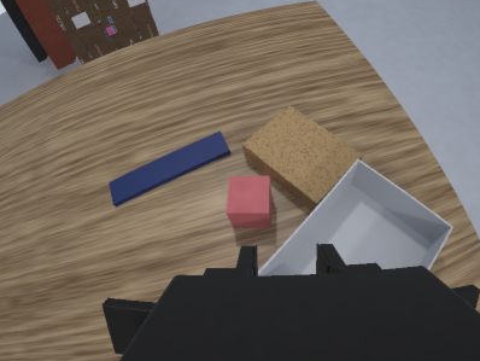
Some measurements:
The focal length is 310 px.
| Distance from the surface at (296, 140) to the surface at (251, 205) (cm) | 9.0 |
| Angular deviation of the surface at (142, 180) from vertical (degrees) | 90 |
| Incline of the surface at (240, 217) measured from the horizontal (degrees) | 88 |
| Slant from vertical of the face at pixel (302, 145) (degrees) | 90 |
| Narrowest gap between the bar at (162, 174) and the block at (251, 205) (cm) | 5.0 |
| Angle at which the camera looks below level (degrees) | 59 |
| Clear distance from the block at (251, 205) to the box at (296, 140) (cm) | 1.3 |
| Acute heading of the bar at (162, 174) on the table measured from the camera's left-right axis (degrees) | 23 |
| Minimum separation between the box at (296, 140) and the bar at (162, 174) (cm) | 1.7 |
